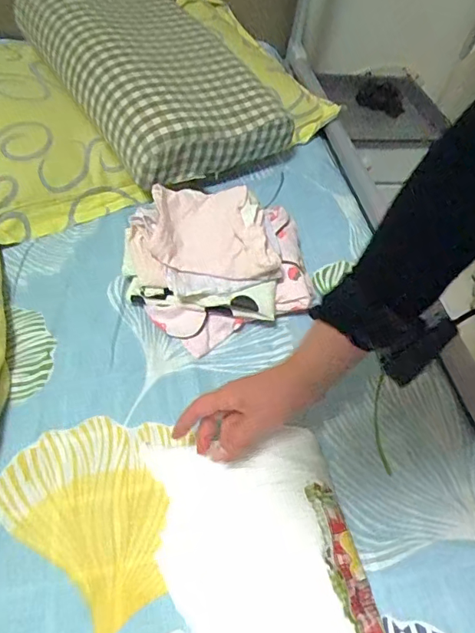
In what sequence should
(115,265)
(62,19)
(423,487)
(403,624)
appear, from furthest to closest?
(62,19) → (115,265) → (423,487) → (403,624)

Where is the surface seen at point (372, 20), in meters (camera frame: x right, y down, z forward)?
(0.357, -0.782, 1.253)

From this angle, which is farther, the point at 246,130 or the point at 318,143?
the point at 318,143

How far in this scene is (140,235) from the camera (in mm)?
645

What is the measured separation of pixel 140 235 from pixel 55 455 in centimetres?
29.2

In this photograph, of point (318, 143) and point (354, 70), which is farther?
point (354, 70)

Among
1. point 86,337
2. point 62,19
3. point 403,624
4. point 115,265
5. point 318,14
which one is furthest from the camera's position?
point 318,14

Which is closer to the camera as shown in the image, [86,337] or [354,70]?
[86,337]

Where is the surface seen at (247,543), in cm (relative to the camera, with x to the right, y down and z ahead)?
(0.9, 20.8, 44.5)

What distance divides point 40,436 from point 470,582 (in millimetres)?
453

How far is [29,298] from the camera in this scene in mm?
648

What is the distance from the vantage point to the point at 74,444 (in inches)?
20.88

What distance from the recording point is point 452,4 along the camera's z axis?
1.348m

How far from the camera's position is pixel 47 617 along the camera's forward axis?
1.401ft

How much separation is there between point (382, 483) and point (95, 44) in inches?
30.25

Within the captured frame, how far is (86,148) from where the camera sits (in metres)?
0.763

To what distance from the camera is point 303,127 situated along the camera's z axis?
0.878 meters

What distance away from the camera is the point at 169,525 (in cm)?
48.0

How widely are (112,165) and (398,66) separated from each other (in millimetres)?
1019

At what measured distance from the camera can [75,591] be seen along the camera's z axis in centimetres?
44.3

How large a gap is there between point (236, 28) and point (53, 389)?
0.881 metres

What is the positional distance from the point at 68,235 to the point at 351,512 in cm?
54.4

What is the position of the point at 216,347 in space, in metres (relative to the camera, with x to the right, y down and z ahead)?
(-0.027, 0.039, 0.622)
